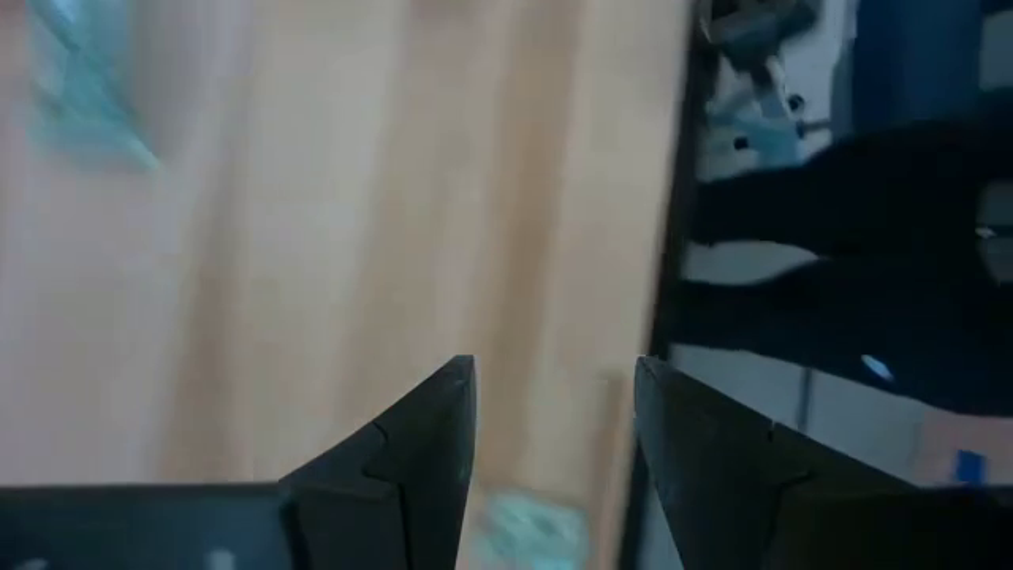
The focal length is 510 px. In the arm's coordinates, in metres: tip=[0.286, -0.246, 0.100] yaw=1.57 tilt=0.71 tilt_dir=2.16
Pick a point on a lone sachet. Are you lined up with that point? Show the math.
Lone sachet: at (532, 531)
Spot straight below the gripper: (396, 348)
Error right in the image: about 0.059 m
Error up in the image: about -0.079 m
Image right, in the arm's axes = (cos(yaw), sin(yaw)) = (cos(1.57), sin(1.57)) = (0.001, 1.000)
Image up, in the arm's axes = (-sin(yaw), cos(yaw)) = (-1.000, 0.001)
Move = error right * image right + error up * image up = 0.059 * (0.001, 1.000) + (-0.079) * (-1.000, 0.001) = (0.079, 0.059) m
Target = tip + move = (0.286, -0.246) + (0.079, 0.059) = (0.365, -0.187) m
Length of the move = sqrt(0.079^2 + 0.059^2) = 0.099 m
Lined up (within 0.02 m)? 0.099 >= 0.02, so no
